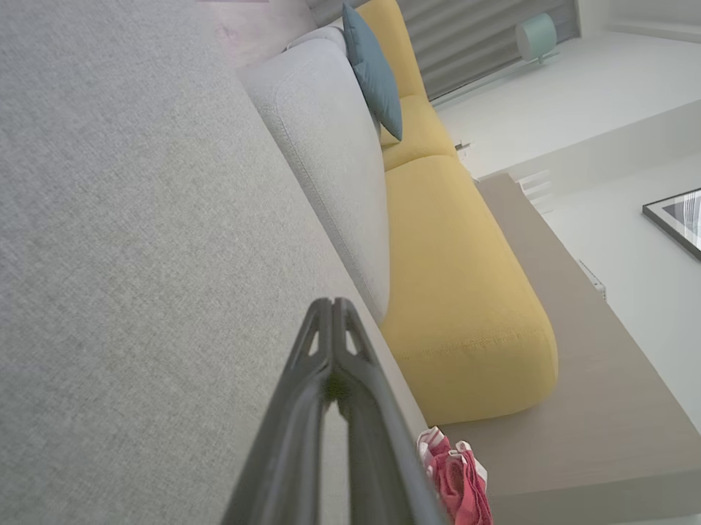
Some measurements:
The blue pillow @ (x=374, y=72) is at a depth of 160.4cm.
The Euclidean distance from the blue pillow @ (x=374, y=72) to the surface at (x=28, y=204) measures 169.8cm.
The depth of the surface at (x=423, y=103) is 249.7cm.
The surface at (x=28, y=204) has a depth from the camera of 13.1cm.
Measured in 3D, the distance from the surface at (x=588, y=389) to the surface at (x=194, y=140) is 104.6cm.
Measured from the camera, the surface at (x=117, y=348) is 14.9cm away.
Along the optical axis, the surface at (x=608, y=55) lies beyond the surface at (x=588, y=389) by 172.2cm.
